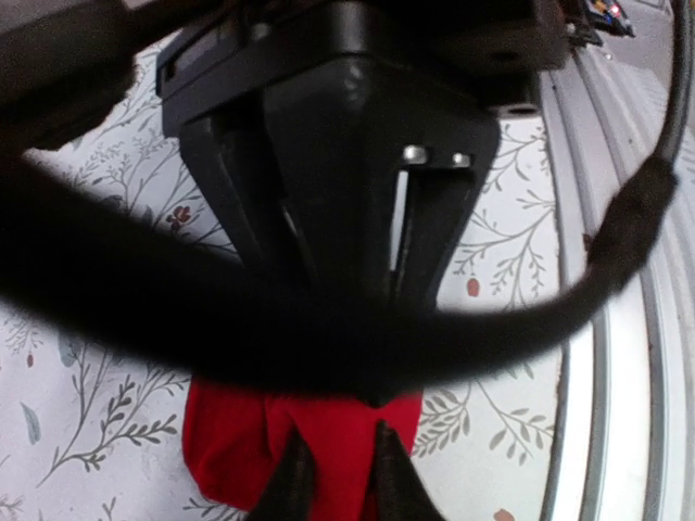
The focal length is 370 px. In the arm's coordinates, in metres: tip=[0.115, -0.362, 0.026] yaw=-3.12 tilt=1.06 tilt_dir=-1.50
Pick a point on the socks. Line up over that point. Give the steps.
Socks: at (234, 435)
Spot straight below the gripper: (345, 443)
Offset right in the picture ≈ -0.035 m
Offset up in the picture ≈ 0.002 m
Picture right, in the arm's axes = (cos(yaw), sin(yaw)) = (cos(-3.12), sin(-3.12)) = (-1.000, -0.022)
Picture up, in the arm's axes = (-sin(yaw), cos(yaw)) = (0.022, -1.000)
Move = offset right · picture right + offset up · picture up = -0.035 · (-1.000, -0.022) + 0.002 · (0.022, -1.000) = (0.035, -0.001) m
Target = tip + move = (0.115, -0.362) + (0.035, -0.001) = (0.150, -0.363) m
Length of the move = √(0.035² + (-0.001)²) = 0.035 m
Already lined up (within 0.02 m)? 0.035 ≥ 0.02, so no
